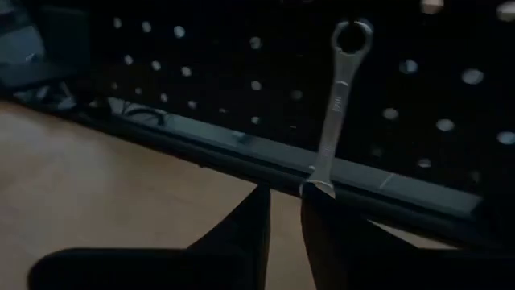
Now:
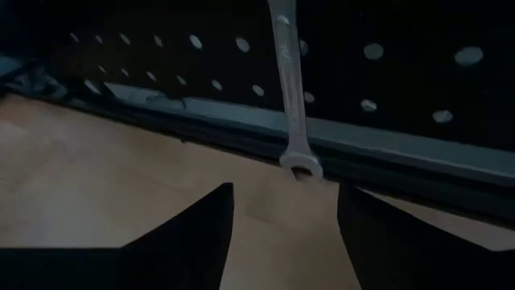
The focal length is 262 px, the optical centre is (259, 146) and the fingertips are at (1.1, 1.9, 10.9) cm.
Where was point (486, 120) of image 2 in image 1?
[451, 167]
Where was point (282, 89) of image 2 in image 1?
[323, 130]
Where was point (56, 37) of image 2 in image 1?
[109, 56]
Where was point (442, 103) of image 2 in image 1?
[427, 154]
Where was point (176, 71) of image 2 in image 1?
[223, 105]
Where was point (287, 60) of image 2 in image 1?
[338, 109]
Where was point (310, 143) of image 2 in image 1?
[330, 175]
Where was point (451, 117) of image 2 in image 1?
[431, 164]
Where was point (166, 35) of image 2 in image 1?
[229, 76]
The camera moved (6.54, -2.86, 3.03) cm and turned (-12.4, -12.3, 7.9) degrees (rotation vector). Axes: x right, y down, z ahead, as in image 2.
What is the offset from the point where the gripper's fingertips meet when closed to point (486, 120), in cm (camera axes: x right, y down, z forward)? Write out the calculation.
Same point in image 1: (451, 167)
Lens distortion: small
With the camera's turn undone = (451, 167) rotated by (12.4, 12.3, -7.9) degrees = (558, 71)
Shift in x = 558 - 486 = 72 px
Pixels from centre = 558 - 259 = 299 px
Depth = (focal length * move right - pixels from centre * move ahead) / shift = (262 * 6.54 - 299 * 3.03) / 72 = (1713.48 - 905.97) / 72 = 807.51 / 72 = 11.2 cm
Right of the camera = (x - centre x) * depth / focal length = (486 - 259) * 11.2 / 262 = 9.7 cm
Down from the camera = (y - centre y) * depth / focal length = (120 - 146) * 11.2 / 262 = -1.1 cm
Offset = (right, down, depth) - fingertips = (9.7, -1.1, 11.2) - (1.1, 1.9, 10.9) = (8.6, -3.0, 0.3) cm
Between the fingers? no
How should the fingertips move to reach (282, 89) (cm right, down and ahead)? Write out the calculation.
Same point in image 1: (323, 130)
Lens distortion: small
With the camera's turn undone = (323, 130) rotated by (12.4, 12.3, -7.9) degrees = (384, 53)
Shift in x = 384 - 282 = 102 px
Pixels from centre = 384 - 259 = 125 px
Depth = (focal length * move right - pixels from centre * move ahead) / shift = (262 * 6.54 - 125 * 3.03) / 102 = (1713.48 - 378.75) / 102 = 1334.73 / 102 = 13.1 cm
Right of the camera = (x - centre x) * depth / focal length = (282 - 259) * 13.1 / 262 = 1.2 cm
Down from the camera = (y - centre y) * depth / focal length = (89 - 146) * 13.1 / 262 = -2.8 cm
Offset = (right, down, depth) - fingertips = (1.2, -2.8, 13.1) - (1.1, 1.9, 10.9) = (0.1, -4.7, 2.2) cm
Between the fingers? no
